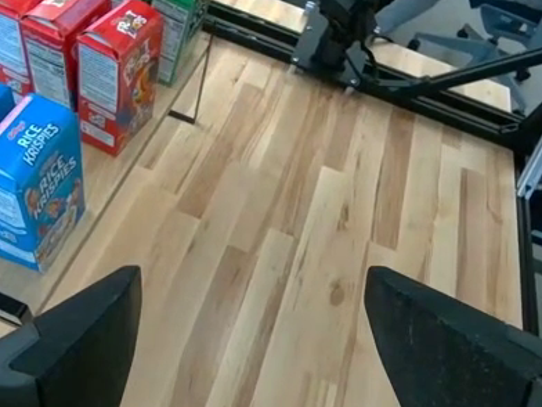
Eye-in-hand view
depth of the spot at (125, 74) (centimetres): 35.5
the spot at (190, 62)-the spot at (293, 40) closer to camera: spot at (190, 62)
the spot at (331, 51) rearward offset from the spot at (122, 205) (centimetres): 22.4
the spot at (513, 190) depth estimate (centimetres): 79.1
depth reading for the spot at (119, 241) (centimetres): 53.8
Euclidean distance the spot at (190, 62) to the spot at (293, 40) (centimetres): 35.6
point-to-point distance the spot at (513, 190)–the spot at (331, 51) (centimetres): 38.2
